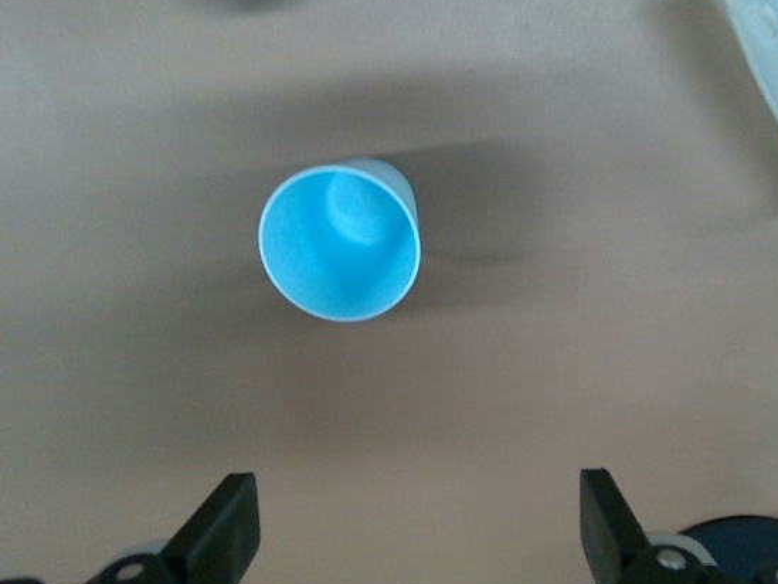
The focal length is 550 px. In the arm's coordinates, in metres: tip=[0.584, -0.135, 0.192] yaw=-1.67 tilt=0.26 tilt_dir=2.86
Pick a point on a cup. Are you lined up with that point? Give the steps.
Cup: pixel (337, 228)
Where the gripper would land: (450, 258)
Offset right in the image ≈ -0.071 m
Offset up in the image ≈ 0.020 m
Image right, in the arm's axes = (cos(yaw), sin(yaw)) = (cos(-1.67), sin(-1.67)) = (-0.099, -0.995)
Image up, in the arm's axes = (-sin(yaw), cos(yaw)) = (0.995, -0.099)
Move = offset right * image right + offset up * image up = -0.071 * (-0.099, -0.995) + 0.020 * (0.995, -0.099) = (0.027, 0.069) m
Goal = tip + move = (0.584, -0.135) + (0.027, 0.069) = (0.611, -0.066) m
Length of the move = sqrt(0.027^2 + 0.069^2) = 0.074 m
Lined up (within 0.02 m)? 0.074 >= 0.02, so no
